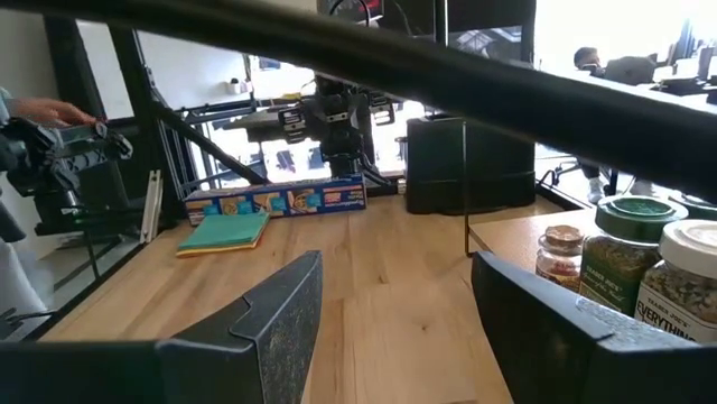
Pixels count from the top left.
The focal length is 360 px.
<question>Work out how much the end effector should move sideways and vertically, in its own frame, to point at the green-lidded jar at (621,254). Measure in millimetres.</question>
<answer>143 millimetres to the right and 48 millimetres down.</answer>
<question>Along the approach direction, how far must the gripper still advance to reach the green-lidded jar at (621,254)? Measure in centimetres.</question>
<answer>9.6 centimetres.</answer>
